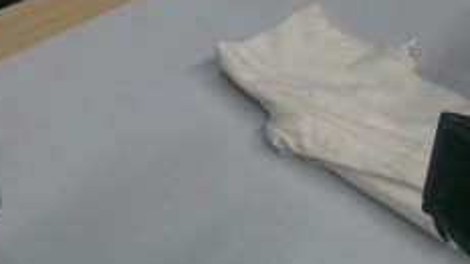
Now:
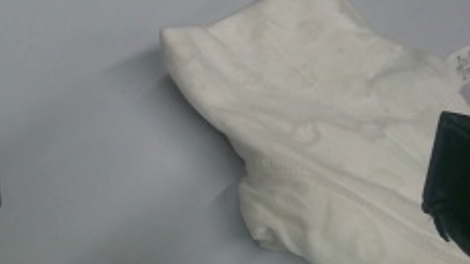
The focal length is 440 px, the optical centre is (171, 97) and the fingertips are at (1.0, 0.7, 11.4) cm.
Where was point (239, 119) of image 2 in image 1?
[261, 86]
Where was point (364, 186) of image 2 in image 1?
[338, 117]
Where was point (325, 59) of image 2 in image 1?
[320, 55]
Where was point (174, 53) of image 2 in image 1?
[223, 55]
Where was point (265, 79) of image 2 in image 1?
[280, 68]
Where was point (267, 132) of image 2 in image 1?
[279, 92]
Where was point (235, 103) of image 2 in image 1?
[260, 79]
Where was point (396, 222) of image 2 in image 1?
[355, 133]
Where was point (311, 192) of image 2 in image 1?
[303, 118]
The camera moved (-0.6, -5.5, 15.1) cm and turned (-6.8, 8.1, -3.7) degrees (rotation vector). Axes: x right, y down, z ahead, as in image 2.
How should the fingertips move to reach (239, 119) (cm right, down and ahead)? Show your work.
Match in image 1: (261, 86)
Lens distortion: small
Without the rotation = (261, 86) rotated by (6.8, -8.1, 3.7) degrees = (200, 38)
Shift in y = 38 − 119 = -81 px
Pixels from centre = 38 − 97 = -59 px
Depth = (focal length × move down − pixels from centre × move ahead) / shift = (440 × (-5.5) − (-59) × 15.1) / (-81) = (-2420 − (-890.9)) / (-81) = -1529.1 / (-81) = 18.9 cm
Right of the camera = (x − centre x) × depth / focal length = (239 − 171) × 18.9 / 440 = 2.9 cm
Down from the camera = (y − centre y) × depth / focal length = (119 − 97) × 18.9 / 440 = 0.9 cm
Offset = (right, down, depth) − fingertips = (2.9, 0.9, 18.9) − (1.0, 0.7, 11.4) = (1.9, 0.2, 7.5) cm
Between the fingers? no
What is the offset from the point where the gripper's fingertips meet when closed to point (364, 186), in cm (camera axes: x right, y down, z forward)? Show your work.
Match in image 1: (338, 117)
Lens distortion: small
Without the rotation = (338, 117) rotated by (6.8, -8.1, 3.7) degrees = (270, 73)
Shift in y = 73 − 186 = -113 px
Pixels from centre = 73 − 97 = -24 px
Depth = (focal length × move down − pixels from centre × move ahead) / shift = (440 × (-5.5) − (-24) × 15.1) / (-113) = (-2420 − (-362.4)) / (-113) = -2057.6 / (-113) = 18.2 cm
Right of the camera = (x − centre x) × depth / focal length = (364 − 171) × 18.2 / 440 = 8.0 cm
Down from the camera = (y − centre y) × depth / focal length = (186 − 97) × 18.2 / 440 = 3.7 cm
Offset = (right, down, depth) − fingertips = (8.0, 3.7, 18.2) − (1.0, 0.7, 11.4) = (7.0, 3.0, 6.8) cm
Between the fingers? no
